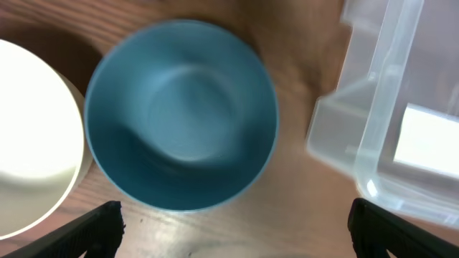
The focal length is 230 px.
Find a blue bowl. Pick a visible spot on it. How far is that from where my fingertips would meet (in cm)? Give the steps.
Where the fingertips would meet: at (228, 211), depth ≈ 9.5 cm
Blue bowl: at (182, 113), depth ≈ 26.8 cm
Forward = object depth − fingertip depth = 26.8 − 9.5 = 17.3 cm
Right of the fingertips ≈ -5.5 cm
Down from the fingertips ≈ -5.2 cm
Distance = √(forward² + right² + down²) = √(17.3² + (-5.5)² + (-5.2)²) = 18.9 cm
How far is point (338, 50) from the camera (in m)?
0.29
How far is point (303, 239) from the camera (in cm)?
28.8
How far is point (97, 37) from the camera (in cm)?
25.8
